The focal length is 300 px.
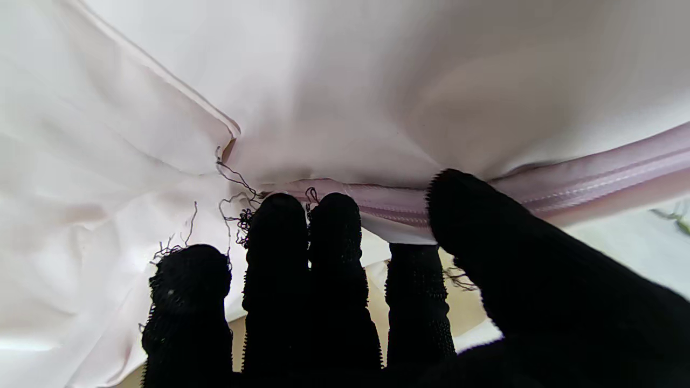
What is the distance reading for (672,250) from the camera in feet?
1.722

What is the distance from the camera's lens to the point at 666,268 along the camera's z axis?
493 millimetres

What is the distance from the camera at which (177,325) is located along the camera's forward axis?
8.3 cm

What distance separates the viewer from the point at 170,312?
8.4 centimetres
